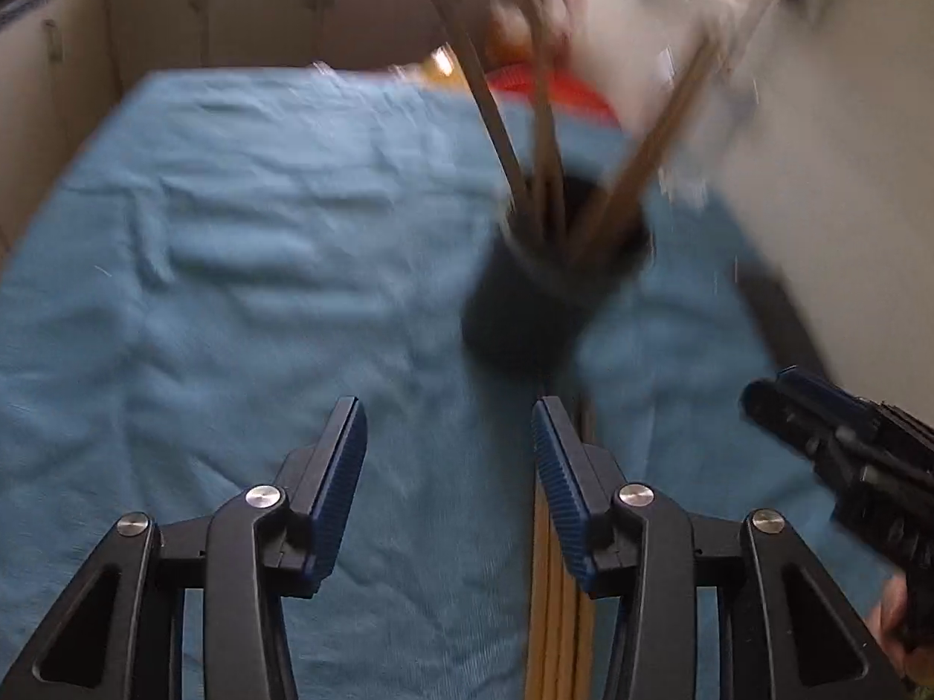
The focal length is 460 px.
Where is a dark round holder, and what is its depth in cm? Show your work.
Pixel: (529, 306)
Edges: (486, 258), (602, 305)
Apparent span = √((602 − 486)² + (305 − 258)²) = 125 px
Real span ≈ 6.4 cm
Depth = focal length × real span / apparent span = 460 × 6.4 / 125 = 23.6 cm
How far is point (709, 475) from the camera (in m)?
0.243
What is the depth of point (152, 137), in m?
0.341
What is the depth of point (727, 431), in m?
0.268
